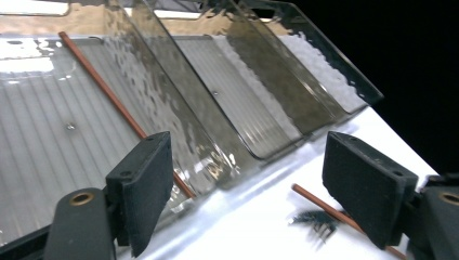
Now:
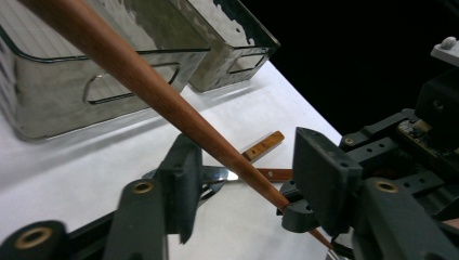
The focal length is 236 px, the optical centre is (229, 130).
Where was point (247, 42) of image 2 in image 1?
[347, 90]
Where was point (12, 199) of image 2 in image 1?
[224, 229]
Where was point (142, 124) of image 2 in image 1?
[278, 173]
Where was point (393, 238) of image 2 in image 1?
on the gripper
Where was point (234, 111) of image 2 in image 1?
hidden
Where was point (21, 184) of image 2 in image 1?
[226, 219]
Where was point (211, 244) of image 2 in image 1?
out of view
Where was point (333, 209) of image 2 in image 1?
on the gripper
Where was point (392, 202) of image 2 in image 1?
on the gripper
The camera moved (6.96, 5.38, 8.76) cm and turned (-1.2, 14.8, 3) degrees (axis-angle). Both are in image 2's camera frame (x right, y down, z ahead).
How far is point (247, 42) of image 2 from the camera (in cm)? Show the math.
Same point in image 1: (347, 90)
Lens distortion: small
Corrected for the turn = (347, 90) rotated by (1.2, -14.8, -3) degrees = (276, 84)
Shift in y = 84 - 42 = 42 px
Pixels from centre = 84 - 130 = -46 px
Depth = (focal length × move down - pixels from centre × move ahead) / shift = (236 × 5.38 - (-46) × 8.76) / 42 = (1269.68 - (-402.96)) / 42 = 1672.64 / 42 = 39.8 cm
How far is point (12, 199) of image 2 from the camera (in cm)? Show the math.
Same point in image 1: (224, 229)
Lens distortion: small
Corrected for the turn = (224, 229) rotated by (1.2, -14.8, -3) degrees = (167, 229)
Shift in x = 167 - 12 = 155 px
Pixels from centre = 167 - 229 = -62 px
Depth = (focal length × move right - pixels from centre × move ahead) / shift = (236 × 6.96 - (-62) × 8.76) / 155 = (1642.56 - (-543.12)) / 155 = 2185.68 / 155 = 14.1 cm
